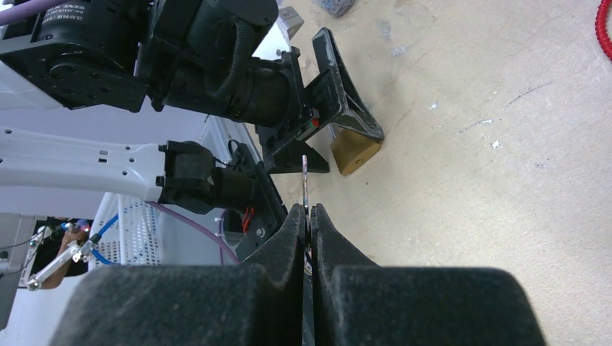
[request] Let me know the depth of point (x=514, y=88). Give it in inches. A rough figure will do.
[reply] 10 in, roughly.
[request] Which is nearer to the camera, would you say: point (x=368, y=91) or point (x=551, y=132)?
[reply] Point (x=551, y=132) is closer.
[request] distance camera point (x=136, y=58)
Give it in inches. A rough figure will do.
[reply] It's roughly 9 in from the lens.
[request] Not the pixel distance, the real one: how far is point (x=551, y=132) from point (x=136, y=58), in inches? A rough figure will do.
[reply] Somewhere around 12 in.
